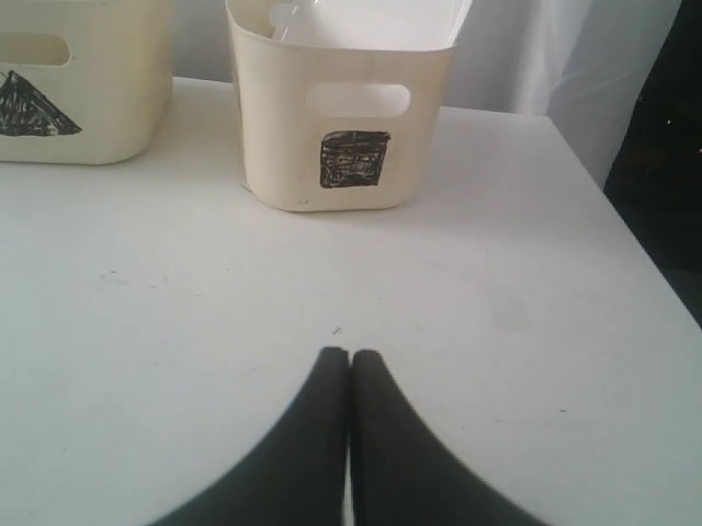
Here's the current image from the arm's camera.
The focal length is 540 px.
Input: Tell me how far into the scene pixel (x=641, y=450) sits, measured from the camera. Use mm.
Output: 296 mm
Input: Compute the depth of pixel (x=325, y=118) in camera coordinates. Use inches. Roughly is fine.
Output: 16 in
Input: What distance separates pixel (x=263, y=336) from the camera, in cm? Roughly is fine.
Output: 35 cm
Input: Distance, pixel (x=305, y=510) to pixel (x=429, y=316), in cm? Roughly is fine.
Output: 32 cm
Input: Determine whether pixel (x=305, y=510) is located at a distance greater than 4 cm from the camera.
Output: Yes
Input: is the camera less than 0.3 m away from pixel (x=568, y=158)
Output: No
